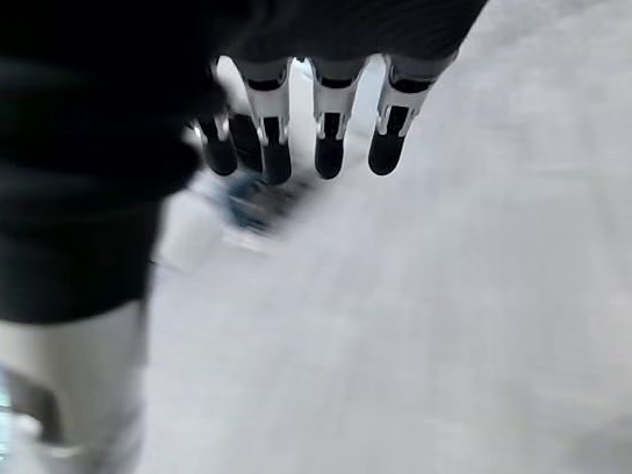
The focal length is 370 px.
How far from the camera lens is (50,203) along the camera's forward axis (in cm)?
5.5

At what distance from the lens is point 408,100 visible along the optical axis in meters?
0.150

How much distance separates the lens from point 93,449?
103 mm

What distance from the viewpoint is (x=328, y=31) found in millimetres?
69

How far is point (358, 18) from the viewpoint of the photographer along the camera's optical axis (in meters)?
0.067

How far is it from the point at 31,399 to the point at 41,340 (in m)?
0.022

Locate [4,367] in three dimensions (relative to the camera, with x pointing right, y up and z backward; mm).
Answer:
(-72, -30, -81)

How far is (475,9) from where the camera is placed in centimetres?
7.2

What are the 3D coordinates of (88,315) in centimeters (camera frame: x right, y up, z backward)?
(-4.8, -1.7, -7.5)

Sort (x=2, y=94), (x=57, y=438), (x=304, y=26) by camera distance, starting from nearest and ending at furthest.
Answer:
(x=2, y=94), (x=304, y=26), (x=57, y=438)

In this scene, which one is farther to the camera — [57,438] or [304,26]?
[57,438]

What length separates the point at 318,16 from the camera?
66 millimetres

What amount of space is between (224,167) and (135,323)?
0.357ft

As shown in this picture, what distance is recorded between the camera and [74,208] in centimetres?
5.7

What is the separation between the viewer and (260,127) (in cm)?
17.4

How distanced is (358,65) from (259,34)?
60mm

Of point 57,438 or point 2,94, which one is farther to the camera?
point 57,438

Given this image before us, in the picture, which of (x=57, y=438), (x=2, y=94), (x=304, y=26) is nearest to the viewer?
(x=2, y=94)

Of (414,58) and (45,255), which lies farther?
(414,58)

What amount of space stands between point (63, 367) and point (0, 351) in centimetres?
1.3

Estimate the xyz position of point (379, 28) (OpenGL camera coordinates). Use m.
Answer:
(0.012, 0.039, -0.071)

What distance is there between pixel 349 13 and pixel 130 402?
4.63 inches

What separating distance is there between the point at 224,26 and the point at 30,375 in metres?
0.087
